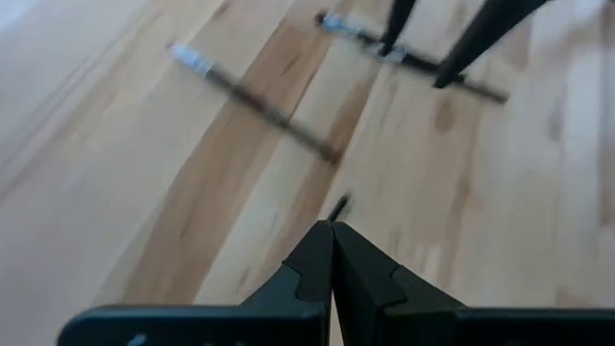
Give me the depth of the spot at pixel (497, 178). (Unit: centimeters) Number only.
26.7
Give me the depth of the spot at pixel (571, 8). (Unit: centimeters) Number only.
39.6
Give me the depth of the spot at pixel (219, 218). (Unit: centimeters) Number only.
19.5
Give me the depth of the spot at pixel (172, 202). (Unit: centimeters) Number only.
19.1
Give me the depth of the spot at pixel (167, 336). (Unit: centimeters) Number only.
3.4
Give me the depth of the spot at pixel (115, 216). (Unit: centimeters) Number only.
17.9
